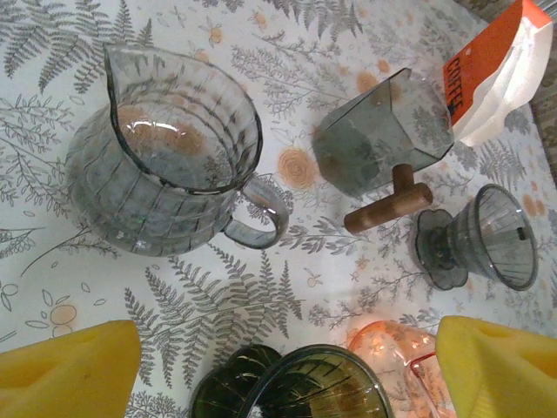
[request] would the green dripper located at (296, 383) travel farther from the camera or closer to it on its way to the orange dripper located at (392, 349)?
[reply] farther
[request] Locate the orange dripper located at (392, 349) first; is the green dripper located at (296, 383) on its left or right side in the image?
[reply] left
